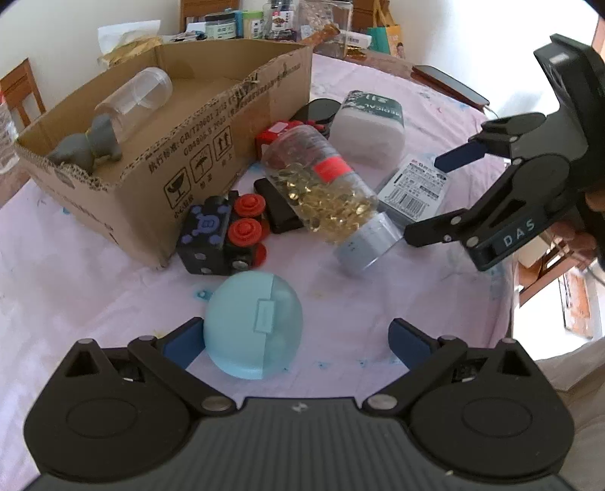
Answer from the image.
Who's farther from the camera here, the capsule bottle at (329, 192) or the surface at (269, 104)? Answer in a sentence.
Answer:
Between the capsule bottle at (329, 192) and the surface at (269, 104), the one lying at greater depth is the surface at (269, 104).
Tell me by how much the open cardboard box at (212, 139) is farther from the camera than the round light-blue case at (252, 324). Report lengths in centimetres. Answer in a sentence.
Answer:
From the camera, the open cardboard box at (212, 139) is more distant than the round light-blue case at (252, 324) by 3.9 cm.
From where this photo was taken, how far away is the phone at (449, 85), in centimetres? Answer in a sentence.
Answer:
Judging by eye, the phone at (449, 85) is 39.4 cm from the camera.
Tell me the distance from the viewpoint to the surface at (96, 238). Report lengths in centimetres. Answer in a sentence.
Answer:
In this image, the depth of the surface at (96, 238) is roughly 17.7 cm.
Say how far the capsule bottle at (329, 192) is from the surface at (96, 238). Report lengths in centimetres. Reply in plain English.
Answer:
Straight-line distance, the capsule bottle at (329, 192) to the surface at (96, 238): 17.6 cm.
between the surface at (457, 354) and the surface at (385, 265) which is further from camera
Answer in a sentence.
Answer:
Given the surface at (457, 354) and the surface at (385, 265), the farther one from the lens is the surface at (385, 265).
